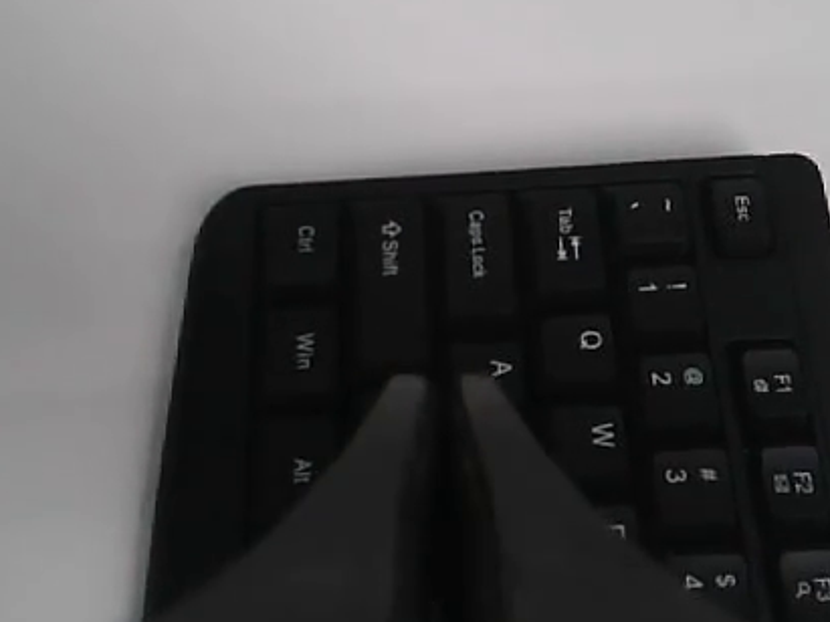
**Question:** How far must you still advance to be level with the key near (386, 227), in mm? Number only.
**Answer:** 101

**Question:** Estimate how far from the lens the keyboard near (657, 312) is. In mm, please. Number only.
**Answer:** 205

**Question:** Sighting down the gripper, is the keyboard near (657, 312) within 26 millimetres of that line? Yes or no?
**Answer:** no

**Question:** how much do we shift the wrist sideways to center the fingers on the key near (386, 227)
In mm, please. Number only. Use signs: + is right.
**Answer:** -10

